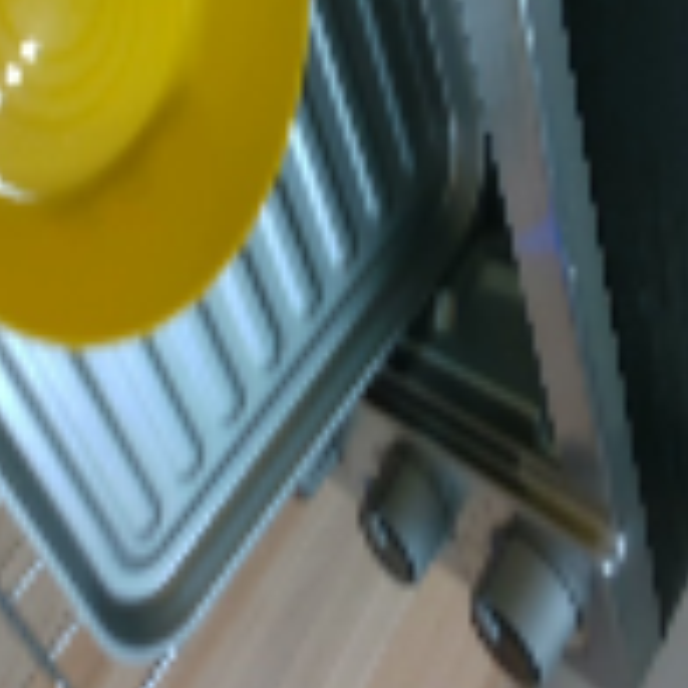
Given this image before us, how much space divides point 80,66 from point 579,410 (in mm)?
167

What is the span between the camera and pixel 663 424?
0.932ft

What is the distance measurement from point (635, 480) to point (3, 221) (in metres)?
0.198

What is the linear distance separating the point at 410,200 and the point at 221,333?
0.302 ft

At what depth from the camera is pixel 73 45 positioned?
0.841ft

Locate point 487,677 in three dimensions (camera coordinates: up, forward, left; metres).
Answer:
(-0.179, 0.631, -0.103)

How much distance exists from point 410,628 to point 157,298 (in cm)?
36.5

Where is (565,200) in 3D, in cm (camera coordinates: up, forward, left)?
(2.8, 22.6, -5.7)

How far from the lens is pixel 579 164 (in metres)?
0.227

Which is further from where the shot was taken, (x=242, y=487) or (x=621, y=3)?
(x=242, y=487)

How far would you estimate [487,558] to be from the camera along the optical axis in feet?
1.040

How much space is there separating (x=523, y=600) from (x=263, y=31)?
165 millimetres

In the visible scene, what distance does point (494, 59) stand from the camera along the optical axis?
0.703 ft

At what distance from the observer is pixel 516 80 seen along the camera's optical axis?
0.213 metres

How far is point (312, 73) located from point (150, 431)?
109 millimetres

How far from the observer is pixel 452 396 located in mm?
324

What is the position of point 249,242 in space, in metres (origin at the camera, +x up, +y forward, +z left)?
(0.027, 0.302, 0.033)

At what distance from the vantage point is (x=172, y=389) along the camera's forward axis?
29.4 centimetres

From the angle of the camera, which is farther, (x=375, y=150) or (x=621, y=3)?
(x=375, y=150)

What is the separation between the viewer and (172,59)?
0.268 m
